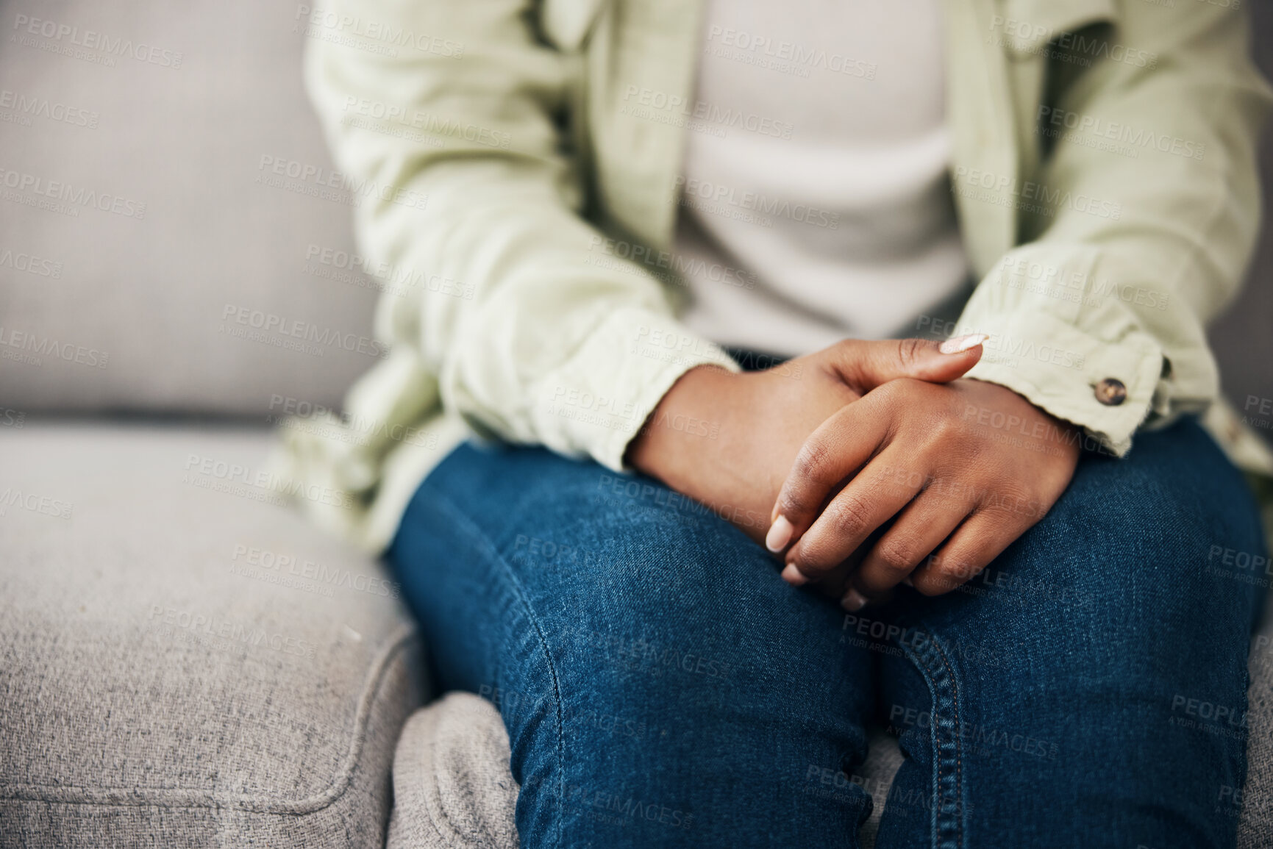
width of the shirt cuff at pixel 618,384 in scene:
10 cm
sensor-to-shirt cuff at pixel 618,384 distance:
51 cm
